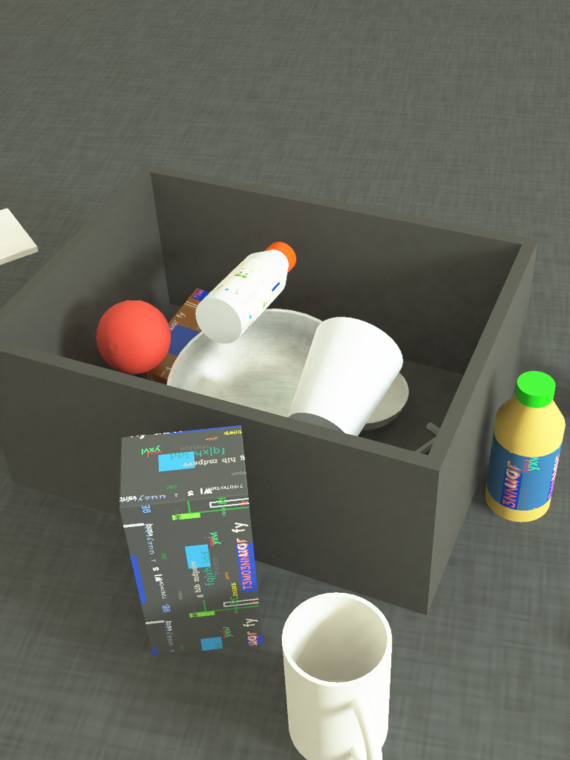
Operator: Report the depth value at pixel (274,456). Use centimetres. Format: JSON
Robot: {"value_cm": 77.2}
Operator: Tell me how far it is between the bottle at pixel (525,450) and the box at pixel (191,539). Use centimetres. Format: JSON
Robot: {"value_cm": 29.1}
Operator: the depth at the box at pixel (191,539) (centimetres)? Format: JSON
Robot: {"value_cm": 71.5}
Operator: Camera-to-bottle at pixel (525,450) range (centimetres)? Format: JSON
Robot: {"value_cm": 83.3}
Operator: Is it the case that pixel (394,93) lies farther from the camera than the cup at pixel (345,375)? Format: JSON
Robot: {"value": true}
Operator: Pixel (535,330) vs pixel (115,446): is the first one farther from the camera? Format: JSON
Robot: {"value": true}
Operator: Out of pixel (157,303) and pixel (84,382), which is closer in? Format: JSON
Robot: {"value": "pixel (84,382)"}
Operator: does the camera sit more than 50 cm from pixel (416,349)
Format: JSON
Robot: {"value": true}
